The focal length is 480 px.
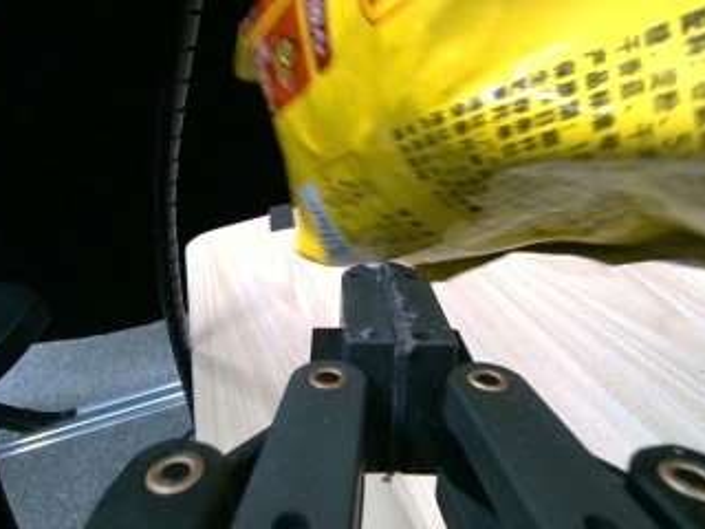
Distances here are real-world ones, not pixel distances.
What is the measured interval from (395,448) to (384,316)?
0.075 feet

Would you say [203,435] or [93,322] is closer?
[203,435]

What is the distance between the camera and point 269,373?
261 mm

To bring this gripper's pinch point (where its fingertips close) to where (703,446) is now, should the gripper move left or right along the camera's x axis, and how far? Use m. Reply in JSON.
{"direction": "right", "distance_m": 0.135}

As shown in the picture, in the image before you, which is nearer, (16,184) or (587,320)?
(587,320)

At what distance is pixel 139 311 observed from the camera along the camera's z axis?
110.2cm

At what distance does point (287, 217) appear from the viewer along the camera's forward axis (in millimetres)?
423

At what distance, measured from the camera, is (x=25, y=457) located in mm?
1065

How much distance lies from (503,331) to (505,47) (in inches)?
8.16

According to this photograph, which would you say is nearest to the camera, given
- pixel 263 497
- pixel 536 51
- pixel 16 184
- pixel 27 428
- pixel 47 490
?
pixel 263 497

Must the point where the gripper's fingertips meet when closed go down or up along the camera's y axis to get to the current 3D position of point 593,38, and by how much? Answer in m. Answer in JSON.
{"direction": "up", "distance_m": 0.041}

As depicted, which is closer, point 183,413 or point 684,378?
point 684,378

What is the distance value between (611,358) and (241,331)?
204mm

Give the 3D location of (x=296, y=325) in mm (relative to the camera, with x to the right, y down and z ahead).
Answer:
(-35, 37, 294)

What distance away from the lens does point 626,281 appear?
28.6 centimetres

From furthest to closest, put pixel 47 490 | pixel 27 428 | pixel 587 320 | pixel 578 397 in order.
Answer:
pixel 27 428 → pixel 47 490 → pixel 587 320 → pixel 578 397

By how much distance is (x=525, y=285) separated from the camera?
29.7 cm

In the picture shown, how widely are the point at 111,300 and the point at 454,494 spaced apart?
3.742 feet

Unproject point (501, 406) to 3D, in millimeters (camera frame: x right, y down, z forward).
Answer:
(20, 19, 66)

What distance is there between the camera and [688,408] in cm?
20.9

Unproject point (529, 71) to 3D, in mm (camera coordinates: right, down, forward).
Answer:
(29, -31, 78)

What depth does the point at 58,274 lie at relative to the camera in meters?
0.983

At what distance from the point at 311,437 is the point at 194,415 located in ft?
0.678

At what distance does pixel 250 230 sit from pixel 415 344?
0.354 m

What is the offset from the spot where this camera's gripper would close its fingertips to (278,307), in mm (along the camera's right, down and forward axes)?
(-53, 22, 200)

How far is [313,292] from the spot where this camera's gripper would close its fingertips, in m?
0.212

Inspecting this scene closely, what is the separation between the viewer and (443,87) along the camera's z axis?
0.086m
